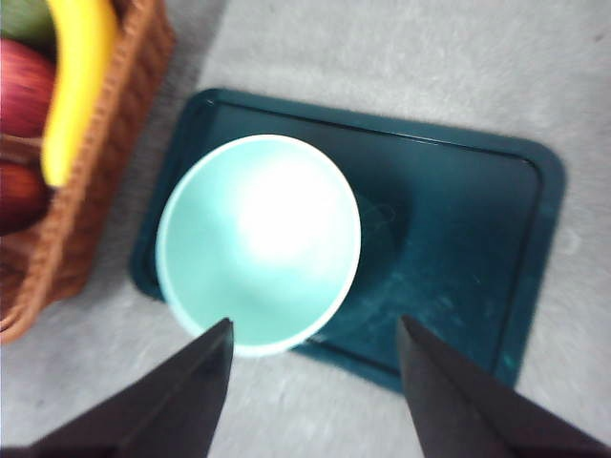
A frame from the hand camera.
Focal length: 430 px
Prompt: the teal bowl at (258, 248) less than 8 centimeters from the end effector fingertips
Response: Nope.

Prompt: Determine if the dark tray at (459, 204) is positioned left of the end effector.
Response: Nope.

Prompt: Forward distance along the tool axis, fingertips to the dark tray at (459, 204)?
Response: The along-axis distance from the fingertips to the dark tray at (459, 204) works out to 0.145 meters.

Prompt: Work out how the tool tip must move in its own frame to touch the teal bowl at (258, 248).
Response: The hand-frame displacement from the fingertips to the teal bowl at (258, 248) is 0.038 meters left, 0.048 meters down and 0.167 meters forward.

